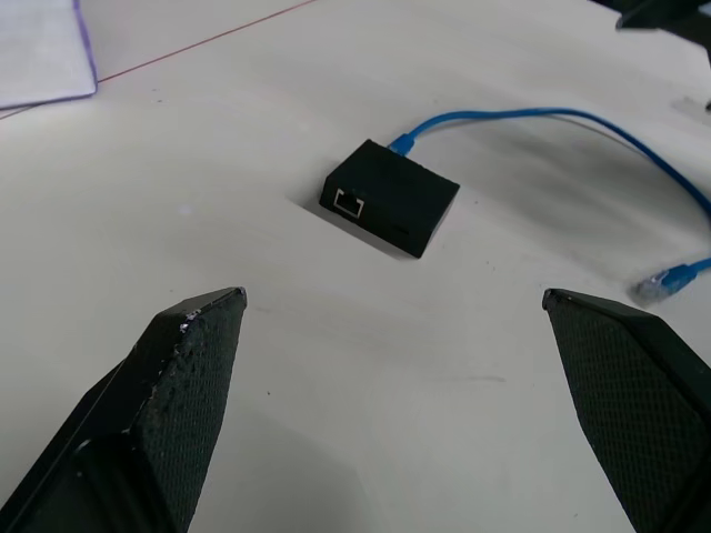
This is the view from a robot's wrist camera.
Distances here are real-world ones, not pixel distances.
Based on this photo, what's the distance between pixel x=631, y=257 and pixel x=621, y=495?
21.1 cm
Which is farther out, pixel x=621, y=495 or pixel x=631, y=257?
Pixel x=631, y=257
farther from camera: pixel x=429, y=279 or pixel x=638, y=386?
Pixel x=429, y=279
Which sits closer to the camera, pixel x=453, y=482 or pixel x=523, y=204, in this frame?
Pixel x=453, y=482
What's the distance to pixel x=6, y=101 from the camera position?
19.6 cm
